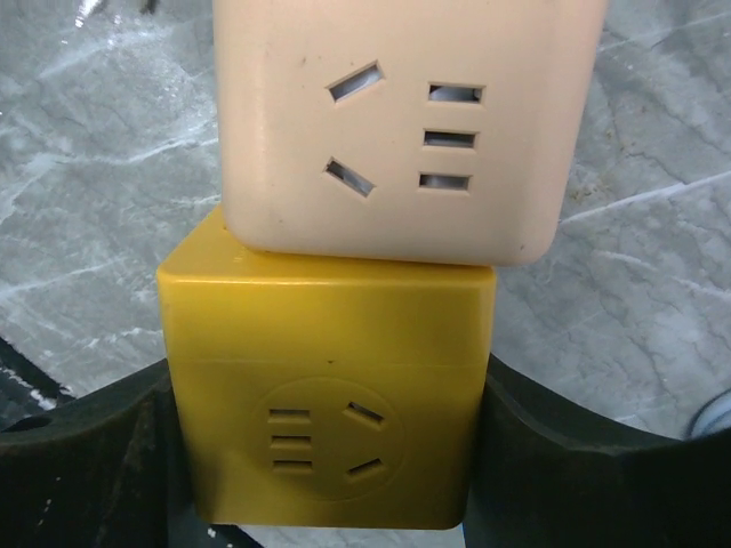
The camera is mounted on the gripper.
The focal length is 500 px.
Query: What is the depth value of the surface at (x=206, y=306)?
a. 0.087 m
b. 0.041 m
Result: a. 0.087 m
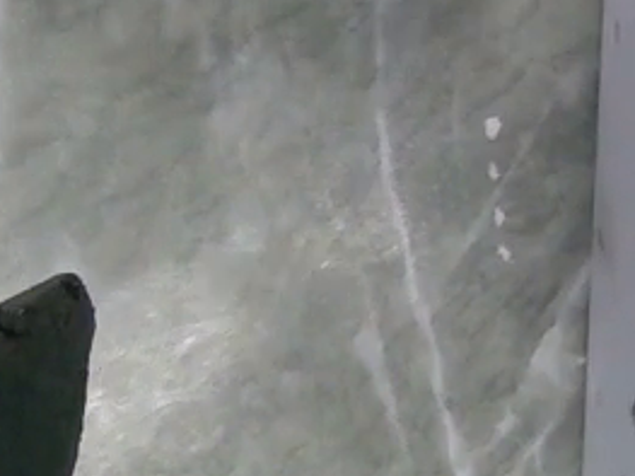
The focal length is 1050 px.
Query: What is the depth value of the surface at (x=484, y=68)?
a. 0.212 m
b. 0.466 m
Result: a. 0.212 m
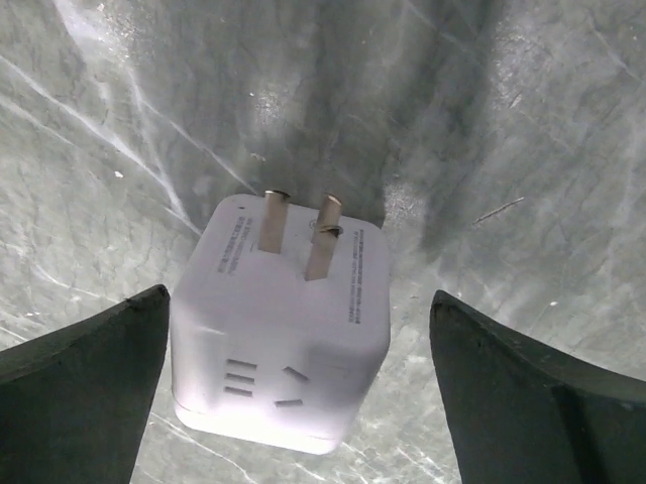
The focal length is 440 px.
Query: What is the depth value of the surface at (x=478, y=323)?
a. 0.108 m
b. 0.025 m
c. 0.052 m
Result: a. 0.108 m
